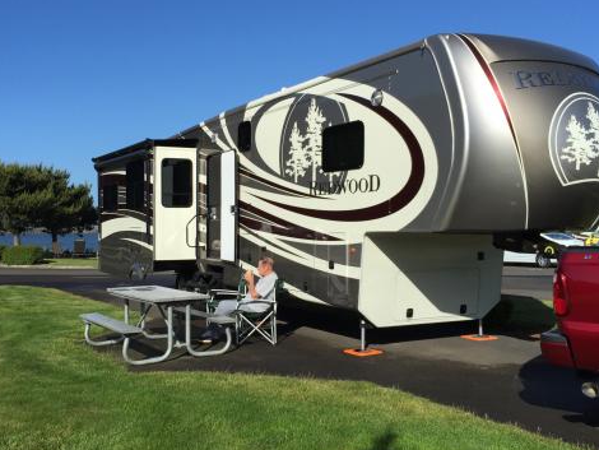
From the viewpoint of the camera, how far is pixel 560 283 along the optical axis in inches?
182

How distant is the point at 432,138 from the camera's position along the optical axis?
6520mm

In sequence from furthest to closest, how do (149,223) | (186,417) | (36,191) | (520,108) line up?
(36,191) → (149,223) → (520,108) → (186,417)

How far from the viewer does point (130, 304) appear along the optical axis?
1255 centimetres

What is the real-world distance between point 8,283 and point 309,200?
12949 mm

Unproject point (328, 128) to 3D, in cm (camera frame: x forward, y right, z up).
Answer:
(788, 34, 117)

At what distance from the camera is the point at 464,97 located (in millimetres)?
6250

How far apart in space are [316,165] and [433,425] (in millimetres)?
4032

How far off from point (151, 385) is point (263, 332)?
3056 millimetres

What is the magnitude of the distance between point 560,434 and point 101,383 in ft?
12.9

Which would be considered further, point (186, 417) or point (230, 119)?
point (230, 119)

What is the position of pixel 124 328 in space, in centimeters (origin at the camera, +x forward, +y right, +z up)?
(702, -190, -112)

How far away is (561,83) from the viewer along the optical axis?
6.55 meters

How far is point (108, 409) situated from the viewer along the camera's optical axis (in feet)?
17.0

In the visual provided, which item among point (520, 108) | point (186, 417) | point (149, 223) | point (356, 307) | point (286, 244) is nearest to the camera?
point (186, 417)

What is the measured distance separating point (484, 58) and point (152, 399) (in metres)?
4.40

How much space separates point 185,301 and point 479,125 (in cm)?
363

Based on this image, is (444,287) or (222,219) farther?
(222,219)

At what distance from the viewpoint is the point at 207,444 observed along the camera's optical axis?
441cm

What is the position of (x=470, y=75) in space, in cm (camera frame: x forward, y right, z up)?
(629, 163, 142)

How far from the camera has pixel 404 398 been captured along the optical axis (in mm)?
5750

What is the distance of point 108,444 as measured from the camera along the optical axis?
4.41 meters
